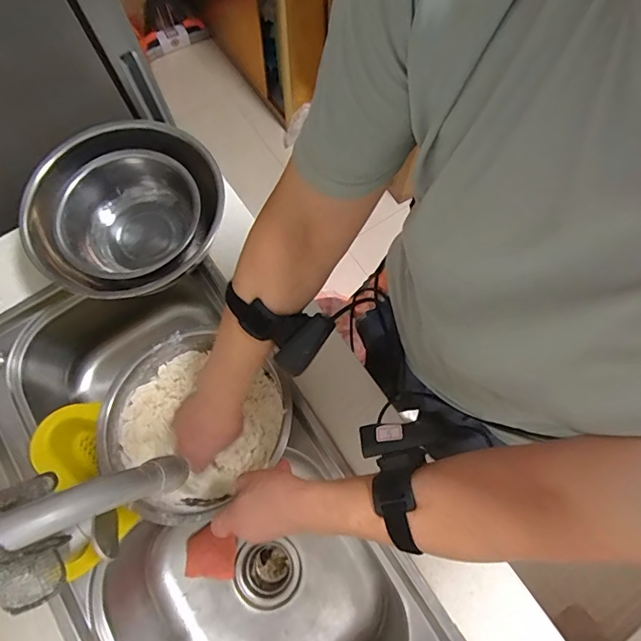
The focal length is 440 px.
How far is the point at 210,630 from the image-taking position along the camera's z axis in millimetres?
689

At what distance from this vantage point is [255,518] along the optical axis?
42.8 centimetres

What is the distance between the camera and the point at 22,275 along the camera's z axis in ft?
2.343

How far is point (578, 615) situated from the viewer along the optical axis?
0.618 meters

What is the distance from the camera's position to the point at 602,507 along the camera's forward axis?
10.91 inches

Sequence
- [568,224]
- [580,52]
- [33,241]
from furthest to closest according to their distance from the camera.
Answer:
[33,241]
[568,224]
[580,52]

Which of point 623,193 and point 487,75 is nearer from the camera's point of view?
point 623,193

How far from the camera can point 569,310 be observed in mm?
247

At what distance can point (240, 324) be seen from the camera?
1.450 feet

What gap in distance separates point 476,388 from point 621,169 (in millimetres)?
282

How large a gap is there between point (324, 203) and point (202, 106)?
1.755 metres

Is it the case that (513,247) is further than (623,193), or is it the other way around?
(513,247)

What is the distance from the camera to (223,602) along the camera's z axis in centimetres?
71.8

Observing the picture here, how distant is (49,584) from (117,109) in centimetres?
111.3

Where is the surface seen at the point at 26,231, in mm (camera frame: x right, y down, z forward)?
(-399, -120, 594)

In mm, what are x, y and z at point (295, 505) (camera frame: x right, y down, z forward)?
(-24, 171, 407)

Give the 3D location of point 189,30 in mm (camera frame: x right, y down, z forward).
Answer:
(-517, -1146, 1733)

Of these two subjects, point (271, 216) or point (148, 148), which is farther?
point (148, 148)

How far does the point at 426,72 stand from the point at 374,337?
1.471 feet

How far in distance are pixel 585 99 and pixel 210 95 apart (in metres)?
1.965

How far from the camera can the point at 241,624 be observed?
2.312ft

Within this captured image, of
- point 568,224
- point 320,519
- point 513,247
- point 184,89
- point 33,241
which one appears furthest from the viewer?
point 184,89

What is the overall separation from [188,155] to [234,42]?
1.108 meters
